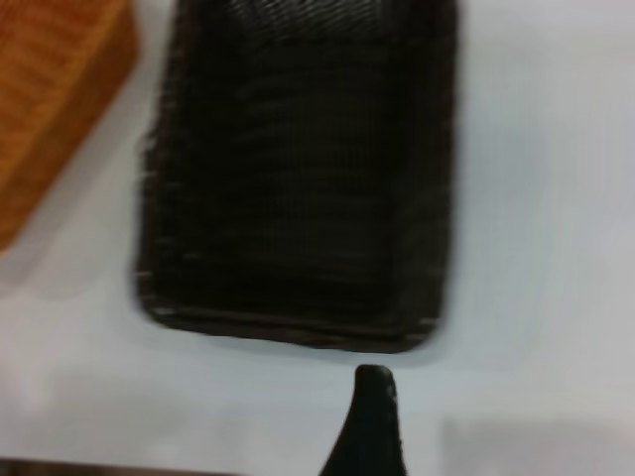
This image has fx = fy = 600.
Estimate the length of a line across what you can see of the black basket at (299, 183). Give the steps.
Physical span ≈ 22.0 cm
Edges: (147, 158), (451, 178)
Span in pixels = sqrt((451 - 147)^2 + (178 - 158)^2) = 305 px
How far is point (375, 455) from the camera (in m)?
0.094
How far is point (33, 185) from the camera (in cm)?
53.6
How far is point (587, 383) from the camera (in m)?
0.438
